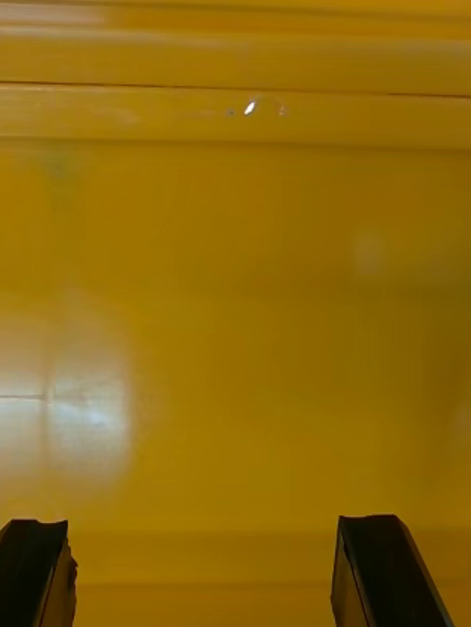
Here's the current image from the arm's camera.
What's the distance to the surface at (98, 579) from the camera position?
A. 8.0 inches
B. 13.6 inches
B. 13.6 inches
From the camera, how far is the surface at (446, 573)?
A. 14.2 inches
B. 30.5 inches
A. 14.2 inches
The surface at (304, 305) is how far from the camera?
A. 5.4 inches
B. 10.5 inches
B. 10.5 inches
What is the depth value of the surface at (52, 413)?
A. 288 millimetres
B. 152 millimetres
A. 288 millimetres
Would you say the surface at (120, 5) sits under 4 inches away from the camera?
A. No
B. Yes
A. No
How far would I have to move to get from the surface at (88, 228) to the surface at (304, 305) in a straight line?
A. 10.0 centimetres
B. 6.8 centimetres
A. 10.0 centimetres
